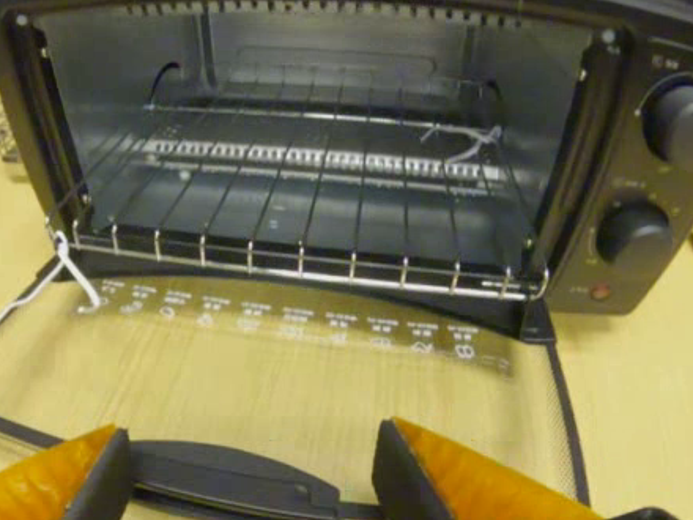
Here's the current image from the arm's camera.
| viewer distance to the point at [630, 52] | 15 centimeters. |
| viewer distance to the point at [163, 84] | 32 centimeters. |
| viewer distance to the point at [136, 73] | 28 centimeters. |
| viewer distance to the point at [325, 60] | 39 centimeters. |
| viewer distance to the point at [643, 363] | 25 centimeters. |
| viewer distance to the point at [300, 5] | 16 centimeters. |
